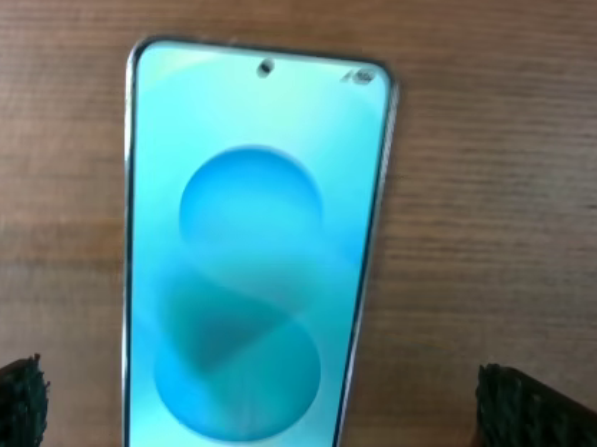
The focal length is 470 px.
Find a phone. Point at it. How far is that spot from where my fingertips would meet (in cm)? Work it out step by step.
Where the fingertips would meet: at (266, 389), depth ≈ 9.5 cm
Phone: at (259, 129), depth ≈ 12.6 cm
Forward = object depth - fingertip depth = 12.6 - 9.5 = 3.1 cm
Right of the fingertips ≈ -0.2 cm
Down from the fingertips ≈ -5.9 cm
Straight-line distance = √(forward² + right² + down²) = √(3.1² + (-0.2)² + (-5.9)²) = 6.7 cm
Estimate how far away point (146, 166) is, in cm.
12.8
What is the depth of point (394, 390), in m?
0.16
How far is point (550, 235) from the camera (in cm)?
14.8
